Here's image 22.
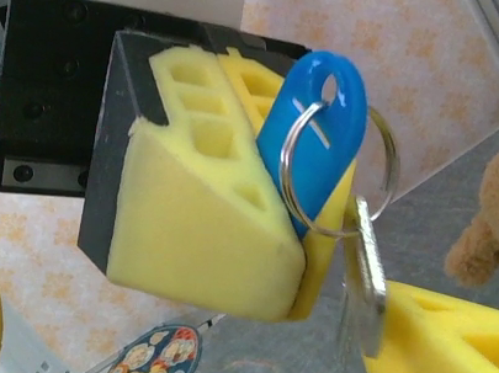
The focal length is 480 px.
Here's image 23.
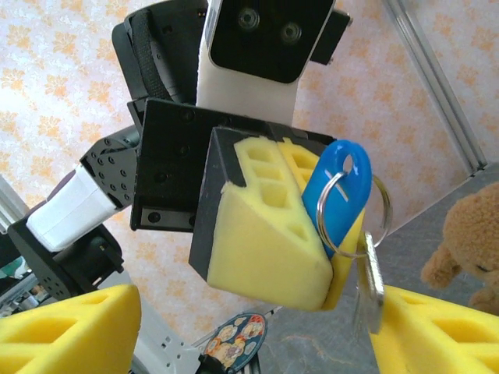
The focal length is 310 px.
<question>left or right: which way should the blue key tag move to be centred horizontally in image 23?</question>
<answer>left</answer>
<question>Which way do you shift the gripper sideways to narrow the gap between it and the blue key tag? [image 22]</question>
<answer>right</answer>
